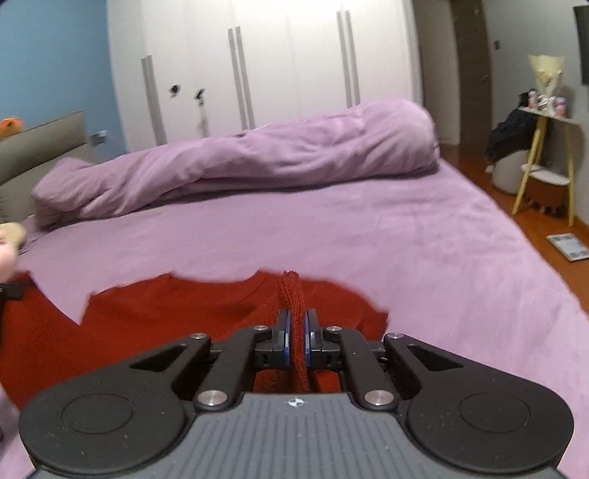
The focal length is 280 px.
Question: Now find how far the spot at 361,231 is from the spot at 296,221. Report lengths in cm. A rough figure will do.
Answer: 14 cm

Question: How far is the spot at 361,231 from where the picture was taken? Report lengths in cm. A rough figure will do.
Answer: 50 cm

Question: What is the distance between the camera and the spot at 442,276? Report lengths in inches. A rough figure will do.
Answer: 14 in

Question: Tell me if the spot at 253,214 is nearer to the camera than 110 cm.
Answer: Yes

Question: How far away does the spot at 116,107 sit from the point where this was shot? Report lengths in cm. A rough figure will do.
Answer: 196 cm

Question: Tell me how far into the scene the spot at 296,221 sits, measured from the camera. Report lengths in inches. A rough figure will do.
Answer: 23 in

